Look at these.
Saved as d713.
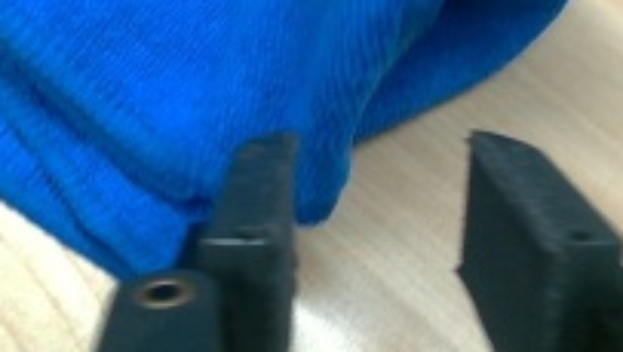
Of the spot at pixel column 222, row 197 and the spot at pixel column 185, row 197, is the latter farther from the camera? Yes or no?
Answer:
yes
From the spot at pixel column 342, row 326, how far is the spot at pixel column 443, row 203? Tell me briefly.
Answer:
Around 3.8 centimetres.
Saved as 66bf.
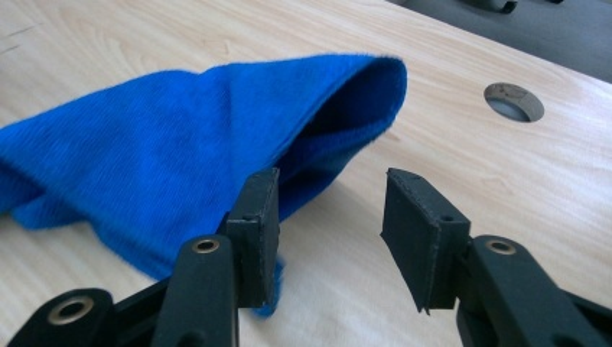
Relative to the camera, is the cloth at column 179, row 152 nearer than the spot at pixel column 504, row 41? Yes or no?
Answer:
yes
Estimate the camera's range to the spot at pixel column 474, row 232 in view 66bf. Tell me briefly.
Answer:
It's roughly 19.5 centimetres from the lens.
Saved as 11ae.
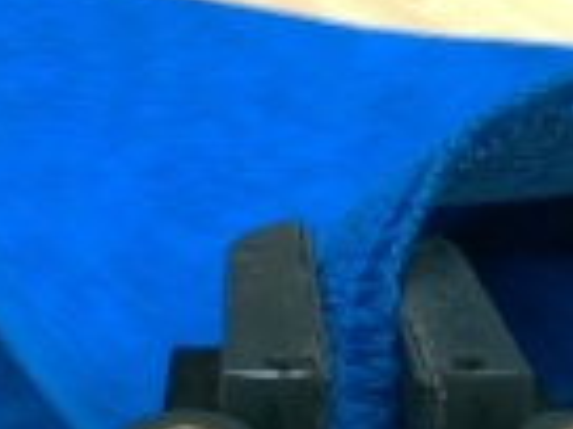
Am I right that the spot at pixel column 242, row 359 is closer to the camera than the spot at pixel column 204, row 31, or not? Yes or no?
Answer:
yes
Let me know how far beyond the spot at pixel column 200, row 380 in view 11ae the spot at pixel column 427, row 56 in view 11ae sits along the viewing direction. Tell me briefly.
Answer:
Something like 16.1 centimetres.
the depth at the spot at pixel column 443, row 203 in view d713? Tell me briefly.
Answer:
Approximately 15.6 centimetres.
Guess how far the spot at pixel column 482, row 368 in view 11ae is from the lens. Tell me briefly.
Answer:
Estimated at 7.6 centimetres.
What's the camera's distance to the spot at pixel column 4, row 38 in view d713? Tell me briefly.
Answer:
I'd say 14.5 centimetres.
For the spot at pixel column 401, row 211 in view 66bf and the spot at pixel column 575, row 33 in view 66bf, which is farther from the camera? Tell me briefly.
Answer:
The spot at pixel column 575, row 33 in view 66bf lies farther out.
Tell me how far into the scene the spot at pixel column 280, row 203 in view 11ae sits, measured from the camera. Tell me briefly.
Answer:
Around 21.4 centimetres.
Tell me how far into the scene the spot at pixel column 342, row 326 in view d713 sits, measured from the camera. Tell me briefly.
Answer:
Looks like 14.2 centimetres.
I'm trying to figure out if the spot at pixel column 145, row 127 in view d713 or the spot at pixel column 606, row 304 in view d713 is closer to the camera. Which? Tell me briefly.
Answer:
The spot at pixel column 606, row 304 in view d713 is closer to the camera.
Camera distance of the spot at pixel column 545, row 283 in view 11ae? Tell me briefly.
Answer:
Maybe 17.3 centimetres.
